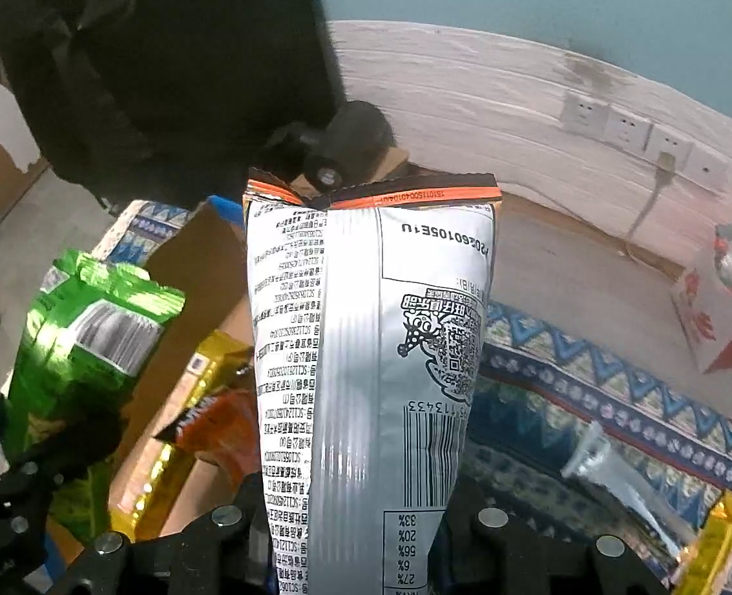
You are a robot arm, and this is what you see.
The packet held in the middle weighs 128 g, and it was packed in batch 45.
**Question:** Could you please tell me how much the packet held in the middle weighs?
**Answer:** The packet held in the middle weighs 128 g.

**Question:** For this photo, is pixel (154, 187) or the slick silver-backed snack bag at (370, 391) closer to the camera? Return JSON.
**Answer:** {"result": "slick silver-backed snack bag at (370, 391)"}

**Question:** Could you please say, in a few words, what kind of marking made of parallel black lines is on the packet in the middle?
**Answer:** A printed barcode.

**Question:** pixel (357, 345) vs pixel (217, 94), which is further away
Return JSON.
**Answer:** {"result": "pixel (217, 94)"}

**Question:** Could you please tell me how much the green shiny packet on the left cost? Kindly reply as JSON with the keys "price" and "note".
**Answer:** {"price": null, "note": "The photo does not show what the green packet cost, so I can't tell."}

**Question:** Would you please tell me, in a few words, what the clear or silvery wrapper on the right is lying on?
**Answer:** The patterned blue cloth.

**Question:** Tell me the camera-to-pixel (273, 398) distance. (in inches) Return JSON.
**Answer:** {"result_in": 3.3}

